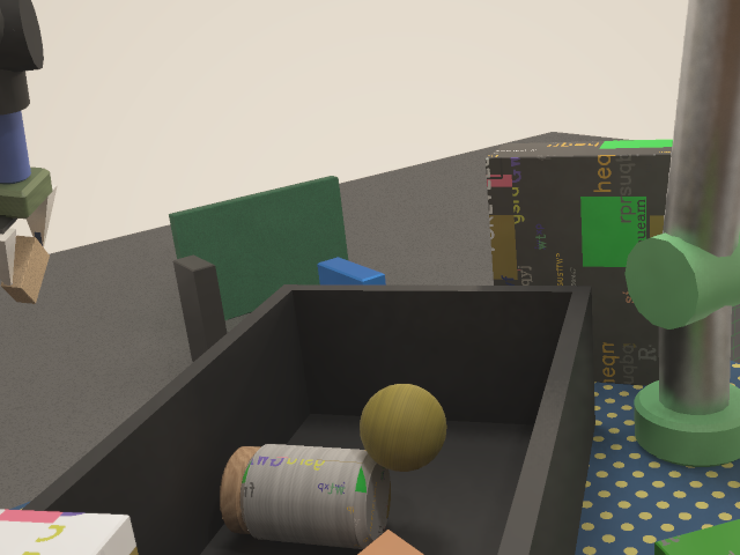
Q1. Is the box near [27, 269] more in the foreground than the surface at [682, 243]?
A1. No.

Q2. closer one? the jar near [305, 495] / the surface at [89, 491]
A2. surface at [89, 491]

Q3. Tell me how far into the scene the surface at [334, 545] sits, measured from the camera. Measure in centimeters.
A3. 56.5

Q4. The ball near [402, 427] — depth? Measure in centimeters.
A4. 53.8

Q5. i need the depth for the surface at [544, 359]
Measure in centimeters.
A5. 68.3

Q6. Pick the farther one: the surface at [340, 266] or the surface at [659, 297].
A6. surface at [340, 266]

